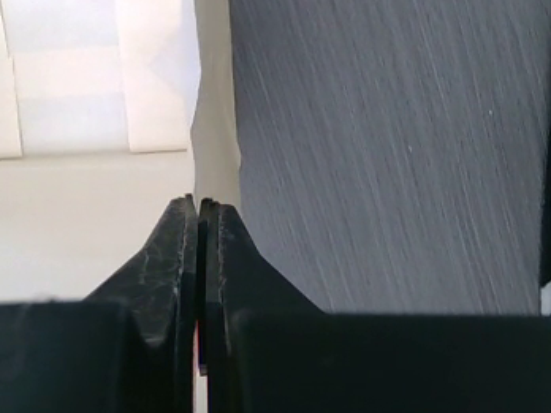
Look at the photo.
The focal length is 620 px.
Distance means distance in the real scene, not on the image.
The spot at pixel [146, 144] and the spot at pixel [515, 219] sit about 0.285 meters from each other.
The spot at pixel [38, 87] and the spot at pixel [366, 211] sit about 0.243 meters from each other.
The spot at pixel [529, 241] and the spot at pixel [532, 103] sit about 0.103 meters from each other.
The spot at pixel [532, 103] appears at a camera distance of 0.460 meters.
In terms of distance to the camera, between the spot at pixel [529, 241] and the spot at pixel [38, 87] the larger belongs to the spot at pixel [529, 241].
The spot at pixel [478, 203] sits 0.471 meters from the camera.
